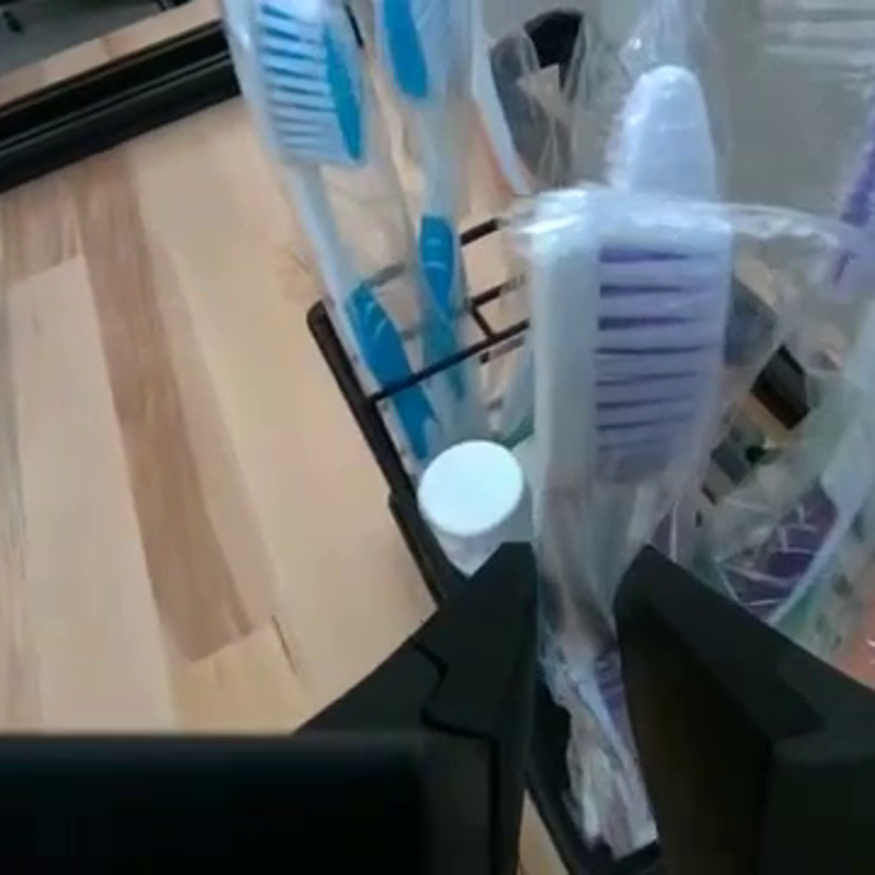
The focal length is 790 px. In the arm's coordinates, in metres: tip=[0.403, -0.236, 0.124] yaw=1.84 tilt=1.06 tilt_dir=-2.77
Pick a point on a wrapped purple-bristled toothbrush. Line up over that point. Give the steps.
Wrapped purple-bristled toothbrush: pixel (628, 341)
Going straight down, the gripper lands at: (578, 573)
Gap right in the image ≈ 0.009 m
Gap up in the image ≈ 0.003 m
Image right, in the arm's axes = (cos(yaw), sin(yaw)) = (cos(1.84), sin(1.84)) = (-0.266, 0.964)
Image up, in the arm's axes = (-sin(yaw), cos(yaw)) = (-0.964, -0.266)
Move = gap right × image right + gap up × image up = 0.009 × (-0.266, 0.964) + 0.003 × (-0.964, -0.266) = (-0.005, 0.008) m
Goal = tip + move = (0.403, -0.236) + (-0.005, 0.008) = (0.398, -0.228) m
Length of the move = √((-0.005)² + 0.008²) = 0.009 m
Lined up to begin with (within 0.02 m)? 0.009 < 0.02, so yes
